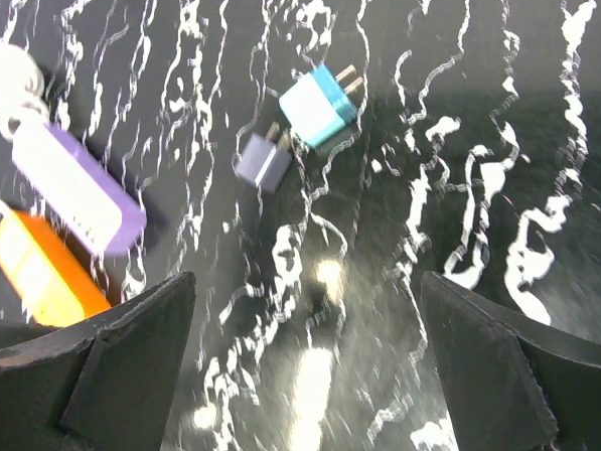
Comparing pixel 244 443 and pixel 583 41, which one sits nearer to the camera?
pixel 583 41

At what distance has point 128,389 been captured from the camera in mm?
98

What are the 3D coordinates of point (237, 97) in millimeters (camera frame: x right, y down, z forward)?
(-56, -113, 351)

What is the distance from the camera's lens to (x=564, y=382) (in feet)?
0.210

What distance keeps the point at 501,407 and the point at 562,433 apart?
21mm

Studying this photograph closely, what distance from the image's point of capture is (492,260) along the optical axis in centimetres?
25.4

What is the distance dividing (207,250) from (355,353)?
15.3 centimetres

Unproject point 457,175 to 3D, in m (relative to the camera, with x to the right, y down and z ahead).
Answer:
(0.108, -0.034, 0.269)

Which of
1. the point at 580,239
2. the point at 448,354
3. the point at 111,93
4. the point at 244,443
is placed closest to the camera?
the point at 448,354

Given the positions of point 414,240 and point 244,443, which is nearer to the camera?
point 414,240

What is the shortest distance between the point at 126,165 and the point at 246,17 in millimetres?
182

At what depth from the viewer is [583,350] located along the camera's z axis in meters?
0.073

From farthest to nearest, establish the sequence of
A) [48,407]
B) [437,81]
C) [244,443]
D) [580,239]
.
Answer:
[244,443] > [437,81] > [580,239] > [48,407]

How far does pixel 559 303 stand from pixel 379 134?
16.5cm

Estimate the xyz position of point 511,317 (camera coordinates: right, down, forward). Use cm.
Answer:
(5.2, 2.3, 9.5)

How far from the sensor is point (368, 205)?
29.2cm

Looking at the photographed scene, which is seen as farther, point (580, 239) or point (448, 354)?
point (580, 239)

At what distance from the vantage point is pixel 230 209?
13.39 inches

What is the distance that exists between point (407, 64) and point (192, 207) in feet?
0.703

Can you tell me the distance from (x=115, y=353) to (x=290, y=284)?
22.2cm

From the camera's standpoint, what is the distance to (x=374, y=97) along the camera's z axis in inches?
11.77

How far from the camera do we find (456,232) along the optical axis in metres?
0.265

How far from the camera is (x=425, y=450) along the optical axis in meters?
0.258
